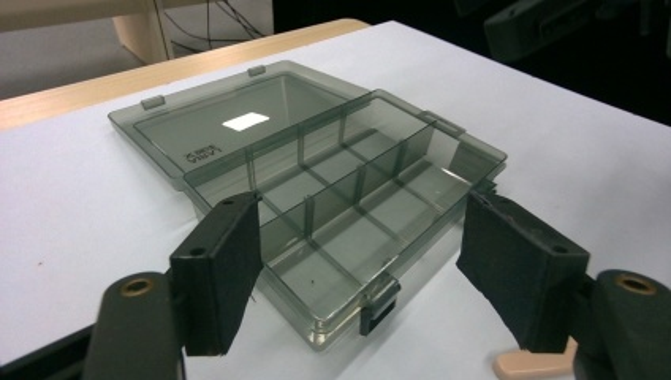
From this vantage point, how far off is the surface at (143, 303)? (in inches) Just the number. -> 2.4
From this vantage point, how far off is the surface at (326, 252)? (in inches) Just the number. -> 10.4
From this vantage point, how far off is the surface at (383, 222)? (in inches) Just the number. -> 10.9
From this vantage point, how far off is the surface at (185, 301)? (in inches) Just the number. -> 2.7
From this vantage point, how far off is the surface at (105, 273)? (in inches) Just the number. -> 11.3
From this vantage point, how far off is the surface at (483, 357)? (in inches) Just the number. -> 7.3
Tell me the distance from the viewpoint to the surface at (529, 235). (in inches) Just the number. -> 2.8
